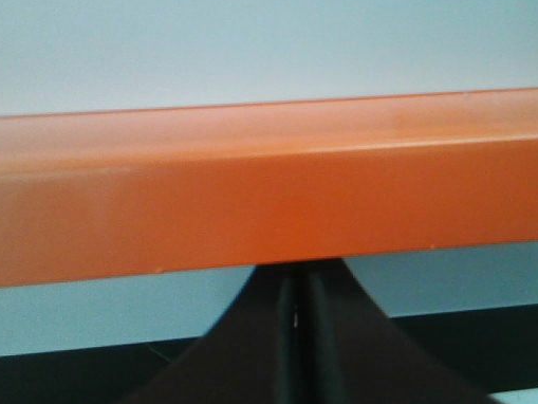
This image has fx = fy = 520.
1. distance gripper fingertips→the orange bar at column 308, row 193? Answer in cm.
3.8 centimeters.
